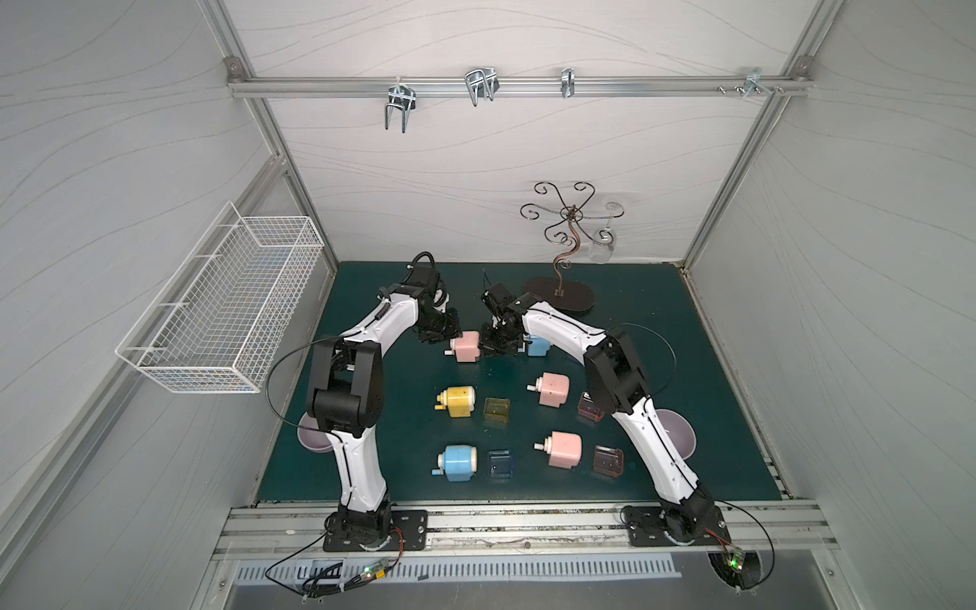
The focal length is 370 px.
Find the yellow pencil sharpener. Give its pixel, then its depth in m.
(459, 401), 0.856 m
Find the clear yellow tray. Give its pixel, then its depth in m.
(497, 410), 0.916 m
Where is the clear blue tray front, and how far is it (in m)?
(500, 466), 0.835 m
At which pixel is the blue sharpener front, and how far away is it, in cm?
(458, 462), 75.9 cm
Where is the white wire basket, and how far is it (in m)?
(259, 273), 0.779 m
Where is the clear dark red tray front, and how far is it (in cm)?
(608, 461), 83.4 cm
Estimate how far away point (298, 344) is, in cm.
103.3
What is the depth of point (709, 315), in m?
1.170
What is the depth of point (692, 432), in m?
0.820
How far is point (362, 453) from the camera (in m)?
0.572
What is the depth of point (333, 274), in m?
1.247
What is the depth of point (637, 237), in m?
1.188
